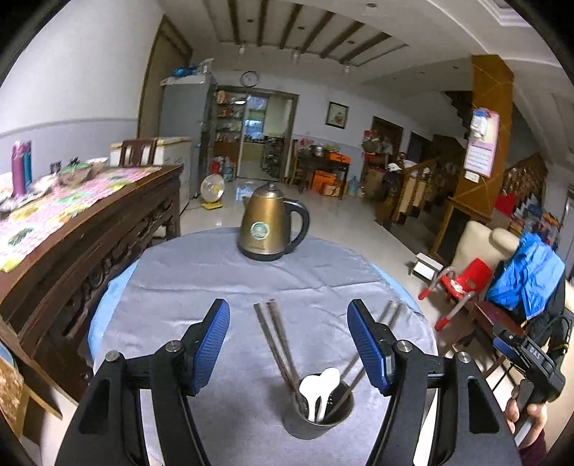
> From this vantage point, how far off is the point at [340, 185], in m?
Around 4.33 m.
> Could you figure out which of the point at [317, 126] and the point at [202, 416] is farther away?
The point at [317, 126].
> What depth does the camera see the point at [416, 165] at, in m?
Around 2.83 m.
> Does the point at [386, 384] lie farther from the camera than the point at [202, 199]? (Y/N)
N.
